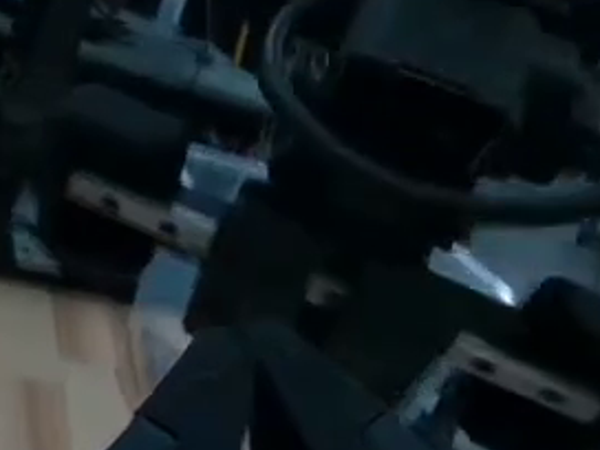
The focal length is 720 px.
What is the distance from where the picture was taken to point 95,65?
0.867 meters

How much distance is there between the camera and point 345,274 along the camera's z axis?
0.203 meters

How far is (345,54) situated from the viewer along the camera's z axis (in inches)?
7.50

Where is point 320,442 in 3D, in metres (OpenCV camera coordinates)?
(0.002, 0.021, 0.070)

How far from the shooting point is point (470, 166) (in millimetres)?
202

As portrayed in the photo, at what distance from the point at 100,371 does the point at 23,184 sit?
0.166m

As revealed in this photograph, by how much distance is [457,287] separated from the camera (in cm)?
20.4

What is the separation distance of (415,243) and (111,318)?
434 mm

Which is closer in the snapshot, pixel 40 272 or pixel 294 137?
pixel 294 137

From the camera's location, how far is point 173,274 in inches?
23.69

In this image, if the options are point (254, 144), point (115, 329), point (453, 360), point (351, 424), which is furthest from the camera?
point (254, 144)

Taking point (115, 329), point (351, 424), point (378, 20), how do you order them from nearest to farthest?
point (351, 424) → point (378, 20) → point (115, 329)

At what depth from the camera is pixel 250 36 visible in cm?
30.8

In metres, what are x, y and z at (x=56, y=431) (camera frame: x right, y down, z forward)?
(-0.153, 0.131, 0.432)

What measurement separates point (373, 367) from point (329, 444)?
0.134m

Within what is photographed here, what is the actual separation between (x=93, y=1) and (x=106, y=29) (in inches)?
19.26

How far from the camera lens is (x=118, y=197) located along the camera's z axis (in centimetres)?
21.5

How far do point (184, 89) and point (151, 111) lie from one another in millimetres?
700

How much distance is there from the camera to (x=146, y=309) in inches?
24.18

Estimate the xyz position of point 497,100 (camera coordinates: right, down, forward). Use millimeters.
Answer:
(47, -30, 188)

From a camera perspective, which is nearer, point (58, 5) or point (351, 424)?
point (351, 424)

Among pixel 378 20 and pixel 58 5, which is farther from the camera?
pixel 58 5

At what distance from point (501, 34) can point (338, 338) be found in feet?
0.294
